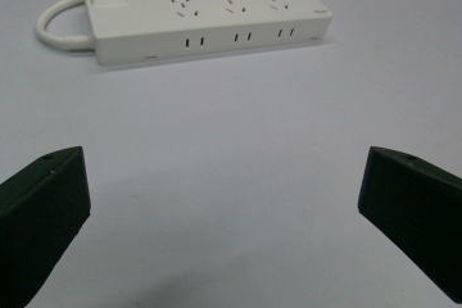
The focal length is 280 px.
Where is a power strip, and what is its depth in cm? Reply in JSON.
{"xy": [203, 26], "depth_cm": 21.9}
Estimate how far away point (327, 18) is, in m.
0.254
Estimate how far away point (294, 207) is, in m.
0.162
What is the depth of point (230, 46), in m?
0.240
